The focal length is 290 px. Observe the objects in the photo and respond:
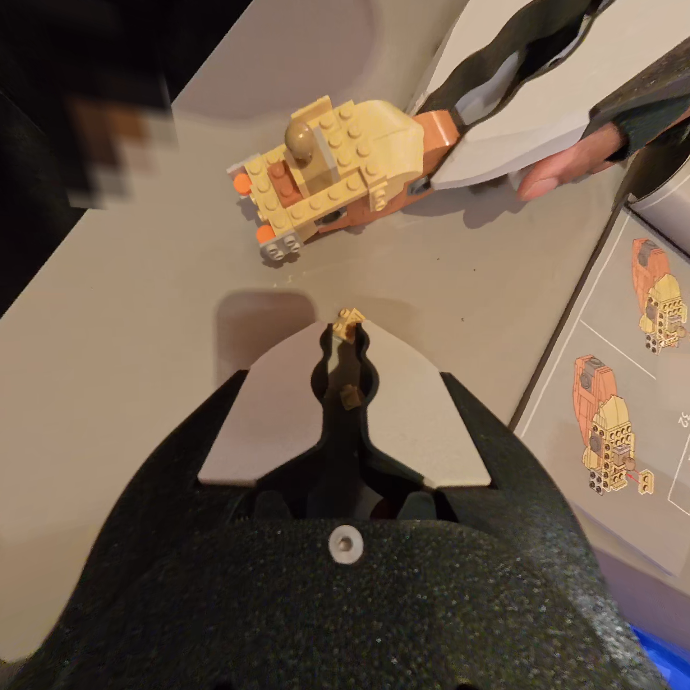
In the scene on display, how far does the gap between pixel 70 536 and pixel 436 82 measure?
23.9 centimetres

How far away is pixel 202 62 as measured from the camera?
6.33 inches

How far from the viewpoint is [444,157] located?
127mm

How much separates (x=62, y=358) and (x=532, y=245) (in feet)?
0.83

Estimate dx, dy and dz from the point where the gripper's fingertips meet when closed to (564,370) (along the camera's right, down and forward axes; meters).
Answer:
(0.126, 0.024, 0.022)

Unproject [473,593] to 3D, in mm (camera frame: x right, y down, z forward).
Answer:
(20, 38, 44)

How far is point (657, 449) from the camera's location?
170mm

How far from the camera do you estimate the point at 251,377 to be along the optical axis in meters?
0.09

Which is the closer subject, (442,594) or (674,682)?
(442,594)

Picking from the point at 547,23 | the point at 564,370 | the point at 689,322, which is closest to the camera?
the point at 547,23

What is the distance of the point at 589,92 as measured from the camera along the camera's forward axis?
102 millimetres

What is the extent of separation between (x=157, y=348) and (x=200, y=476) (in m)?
0.09

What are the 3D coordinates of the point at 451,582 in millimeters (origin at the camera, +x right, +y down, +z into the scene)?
(17, 37, 45)

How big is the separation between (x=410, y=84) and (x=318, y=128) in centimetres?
11.8

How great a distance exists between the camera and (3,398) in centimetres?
11.9

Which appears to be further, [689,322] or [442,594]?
[689,322]

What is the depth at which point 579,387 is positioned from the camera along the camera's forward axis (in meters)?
0.17

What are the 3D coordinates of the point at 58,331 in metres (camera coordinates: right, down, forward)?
(-0.124, -0.006, 0.126)

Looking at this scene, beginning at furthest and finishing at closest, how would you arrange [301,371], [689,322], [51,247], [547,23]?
[689,322]
[51,247]
[547,23]
[301,371]

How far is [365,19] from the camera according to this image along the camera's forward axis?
179 millimetres

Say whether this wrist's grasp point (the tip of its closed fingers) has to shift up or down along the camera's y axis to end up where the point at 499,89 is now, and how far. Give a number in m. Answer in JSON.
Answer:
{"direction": "up", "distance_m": 0.122}

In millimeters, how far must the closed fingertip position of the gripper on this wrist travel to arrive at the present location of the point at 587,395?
146

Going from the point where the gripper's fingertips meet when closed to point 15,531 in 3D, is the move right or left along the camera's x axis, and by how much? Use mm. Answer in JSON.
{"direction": "left", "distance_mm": 129}

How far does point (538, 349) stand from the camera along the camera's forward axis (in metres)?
0.17

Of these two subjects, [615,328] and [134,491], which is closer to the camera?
[134,491]

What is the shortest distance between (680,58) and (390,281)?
0.12 m

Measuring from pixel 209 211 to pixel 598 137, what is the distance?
177mm
